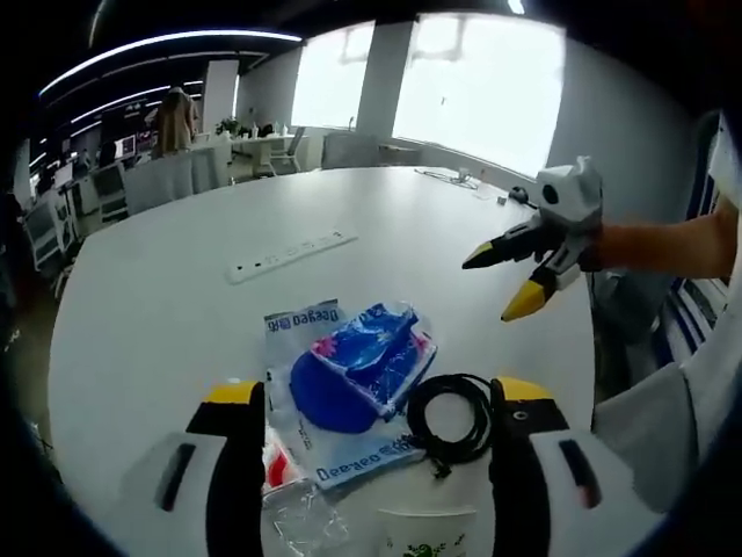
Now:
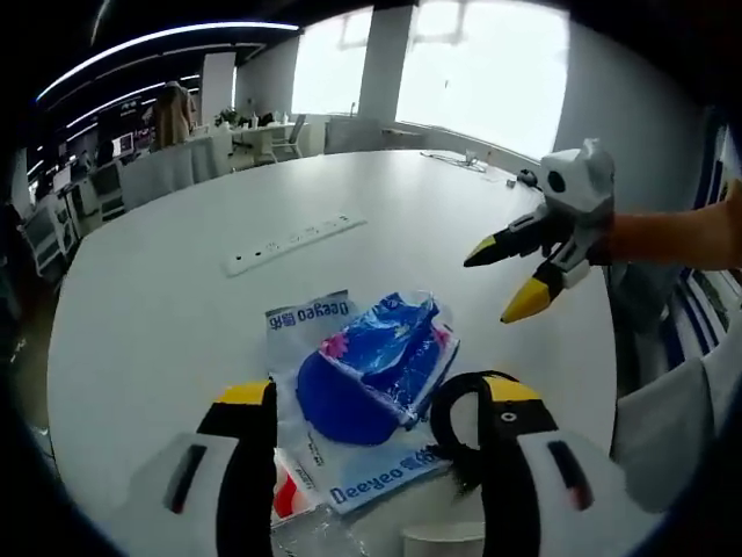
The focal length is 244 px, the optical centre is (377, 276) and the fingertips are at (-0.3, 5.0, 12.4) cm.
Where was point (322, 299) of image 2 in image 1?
[315, 307]
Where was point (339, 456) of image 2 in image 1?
[325, 441]
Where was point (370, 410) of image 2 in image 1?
[354, 402]
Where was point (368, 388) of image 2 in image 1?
[352, 381]
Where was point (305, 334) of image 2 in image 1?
[299, 337]
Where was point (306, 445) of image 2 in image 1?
[297, 430]
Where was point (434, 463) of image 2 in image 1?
[408, 451]
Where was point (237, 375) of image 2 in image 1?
[237, 370]
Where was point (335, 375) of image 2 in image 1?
[324, 371]
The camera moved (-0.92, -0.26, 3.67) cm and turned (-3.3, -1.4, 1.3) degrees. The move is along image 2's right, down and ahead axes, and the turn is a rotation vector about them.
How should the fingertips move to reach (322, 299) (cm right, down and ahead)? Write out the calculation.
Same point in image 1: (315, 307)
Lens distortion: small
Without the rotation = (315, 307) rotated by (3.3, 1.4, -1.3) degrees = (322, 294)
Parallax in y = 294 − 299 = -5 px, too small to triangulate
Estimated depth ≈ 26.6 cm
Right of the camera = (x − centre x) × depth ÷ focal length = (322 − 377) × 26.6 ÷ 244 = -6.0 cm
Down from the camera = (y − centre y) × depth ÷ focal length = (299 − 276) × 26.6 ÷ 244 = 2.5 cm
From the fingertips = (right, down, depth) − fingertips = (-6.0, 2.5, 26.6) − (-0.3, 5.0, 12.4) = (-5.7, -2.5, 14.2) cm
Would closing now pinch that exact spot? no
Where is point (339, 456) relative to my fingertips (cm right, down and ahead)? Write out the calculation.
Same point in image 1: (325, 441)
Lens distortion: too large to triangulate
Estimated depth ≈ 15.4 cm
Right of the camera ≈ -3.1 cm
Down from the camera ≈ 14.4 cm
From the fingertips = (right, down, depth) − fingertips = (-3.1, 14.4, 15.4) − (-0.3, 5.0, 12.4) = (-2.8, 9.4, 3.0) cm
Would closing now pinch that exact spot? no
